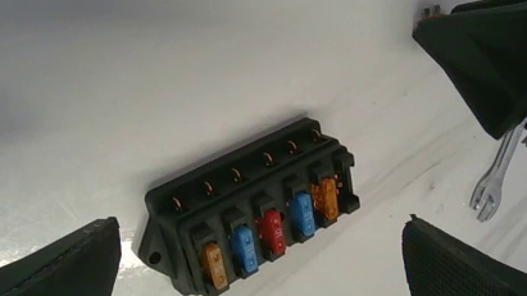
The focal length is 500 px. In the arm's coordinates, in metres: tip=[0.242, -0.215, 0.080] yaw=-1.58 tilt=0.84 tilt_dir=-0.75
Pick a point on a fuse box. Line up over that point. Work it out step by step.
Fuse box: at (227, 218)
Where the gripper would land: (136, 165)
Error right in the image ≈ 0.023 m
Error up in the image ≈ -0.019 m
Image right, in the arm's axes = (cos(yaw), sin(yaw)) = (cos(-1.58), sin(-1.58)) = (-0.009, -1.000)
Image up, in the arm's axes = (-sin(yaw), cos(yaw)) = (1.000, -0.009)
Move = error right × image right + error up × image up = 0.023 × (-0.009, -1.000) + (-0.019) × (1.000, -0.009) = (-0.019, -0.023) m
Target = tip + move = (0.242, -0.215) + (-0.019, -0.023) = (0.223, -0.238) m
Distance to move = √((-0.019)² + (-0.023)²) = 0.030 m
Lined up already (within 0.02 m)? 0.030 ≥ 0.02, so no
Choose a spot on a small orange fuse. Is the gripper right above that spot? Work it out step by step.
Small orange fuse: at (325, 194)
Where the gripper would land: (136, 165)
Error right in the image ≈ 0.071 m
Error up in the image ≈ -0.017 m
Image right, in the arm's axes = (cos(yaw), sin(yaw)) = (cos(-1.58), sin(-1.58)) = (-0.009, -1.000)
Image up, in the arm's axes = (-sin(yaw), cos(yaw)) = (1.000, -0.009)
Move = error right × image right + error up × image up = 0.071 × (-0.009, -1.000) + (-0.017) × (1.000, -0.009) = (-0.018, -0.071) m
Target = tip + move = (0.242, -0.215) + (-0.018, -0.071) = (0.224, -0.286) m
Distance to move = √((-0.018)² + (-0.071)²) = 0.073 m
Lined up (within 0.02 m)? 0.073 ≥ 0.02, so no
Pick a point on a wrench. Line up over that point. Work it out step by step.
Wrench: at (486, 196)
Where the gripper would land: (136, 165)
Error right in the image ≈ 0.273 m
Error up in the image ≈ -0.073 m
Image right, in the arm's axes = (cos(yaw), sin(yaw)) = (cos(-1.58), sin(-1.58)) = (-0.009, -1.000)
Image up, in the arm's axes = (-sin(yaw), cos(yaw)) = (1.000, -0.009)
Move = error right × image right + error up × image up = 0.273 × (-0.009, -1.000) + (-0.073) × (1.000, -0.009) = (-0.075, -0.272) m
Target = tip + move = (0.242, -0.215) + (-0.075, -0.272) = (0.167, -0.487) m
Distance to move = √((-0.075)² + (-0.272)²) = 0.282 m
Lined up already (within 0.02 m)? 0.282 ≥ 0.02, so no
